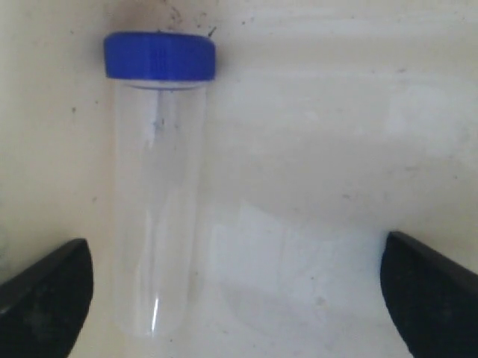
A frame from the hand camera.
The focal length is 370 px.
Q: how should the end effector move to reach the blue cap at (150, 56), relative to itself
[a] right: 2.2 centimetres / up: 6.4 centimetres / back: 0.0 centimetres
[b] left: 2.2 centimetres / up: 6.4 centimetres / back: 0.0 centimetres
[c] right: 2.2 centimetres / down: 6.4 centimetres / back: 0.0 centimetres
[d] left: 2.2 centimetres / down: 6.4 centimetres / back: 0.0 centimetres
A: [b] left: 2.2 centimetres / up: 6.4 centimetres / back: 0.0 centimetres
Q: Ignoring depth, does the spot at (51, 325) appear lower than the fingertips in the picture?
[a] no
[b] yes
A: [b] yes
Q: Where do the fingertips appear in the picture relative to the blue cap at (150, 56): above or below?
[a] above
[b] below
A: [b] below
